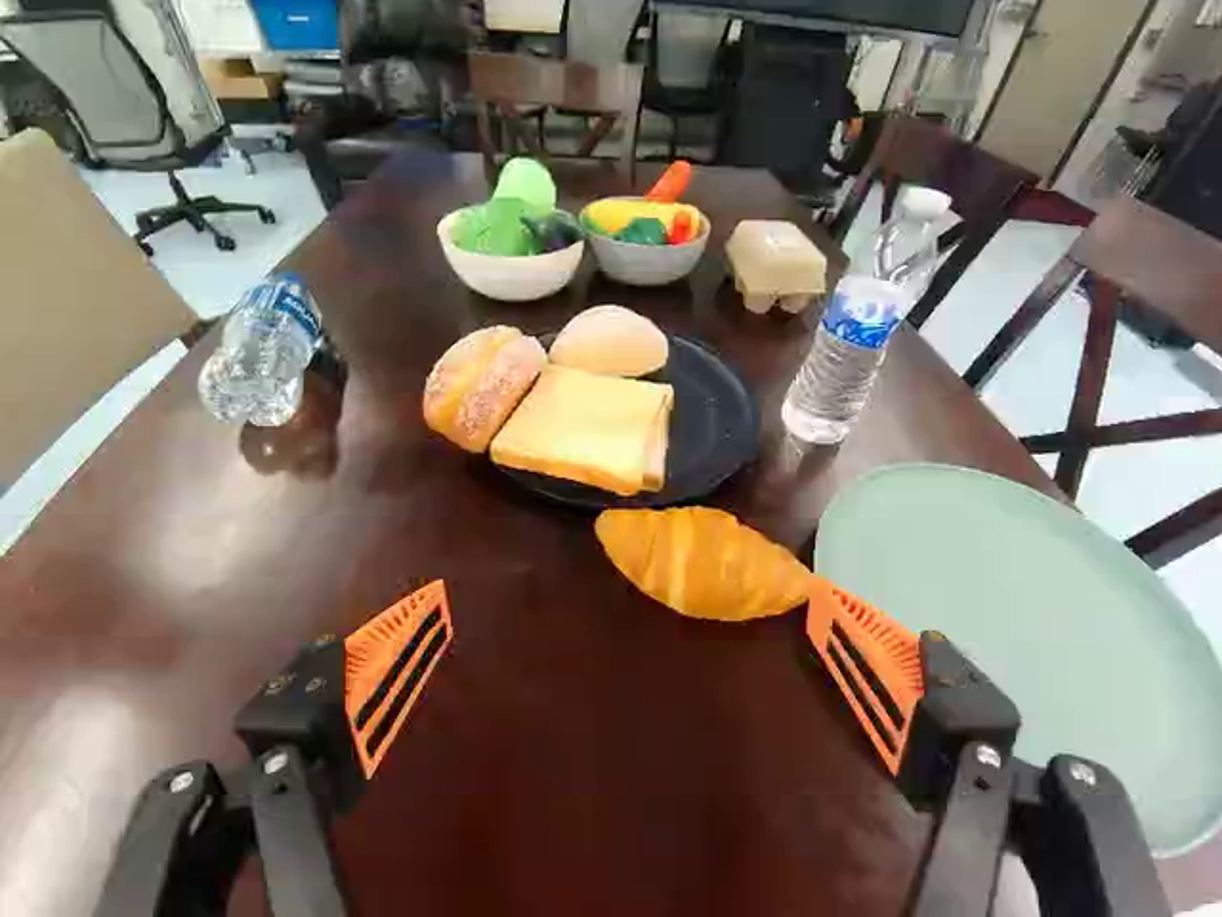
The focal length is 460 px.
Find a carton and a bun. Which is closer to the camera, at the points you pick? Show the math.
Carton: pixel (778, 264), depth ≈ 51.7 cm
Bun: pixel (608, 342), depth ≈ 40.0 cm
Depths: 40.0 < 51.7
Closer: bun
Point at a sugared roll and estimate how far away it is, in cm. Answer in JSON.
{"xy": [482, 388], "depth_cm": 32.1}
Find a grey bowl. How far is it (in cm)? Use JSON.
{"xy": [650, 260], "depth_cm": 52.8}
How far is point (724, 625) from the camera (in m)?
0.283
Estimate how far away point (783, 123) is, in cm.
264.0
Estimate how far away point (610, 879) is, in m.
0.199
